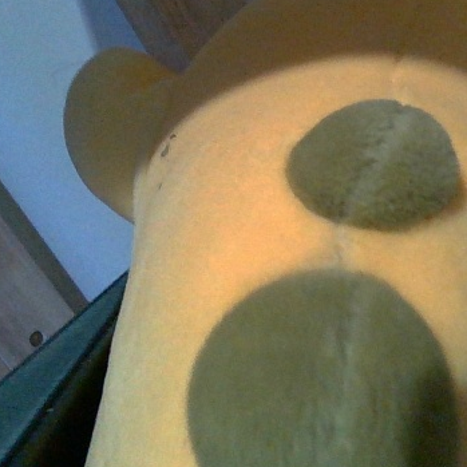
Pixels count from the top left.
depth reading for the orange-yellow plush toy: 6.3 centimeters
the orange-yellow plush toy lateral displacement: right: 0.5 centimeters
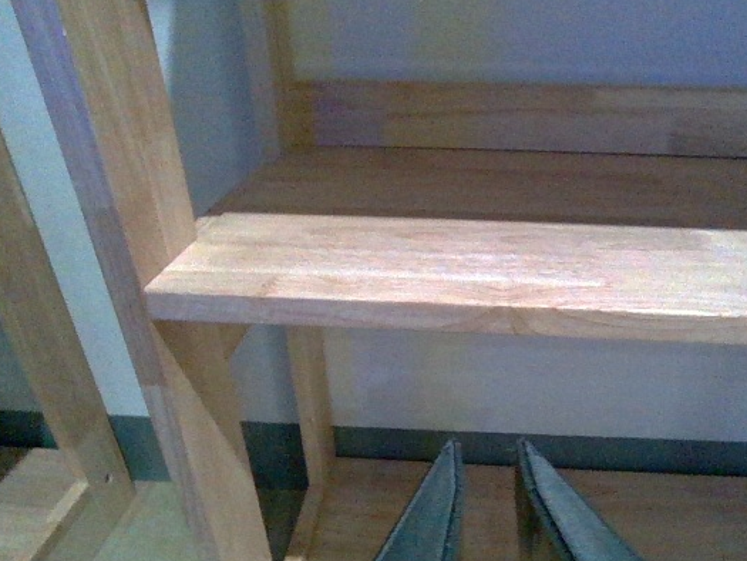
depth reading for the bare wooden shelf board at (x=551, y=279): 29.1 centimeters
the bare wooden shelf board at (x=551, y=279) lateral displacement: right: 5.0 centimeters
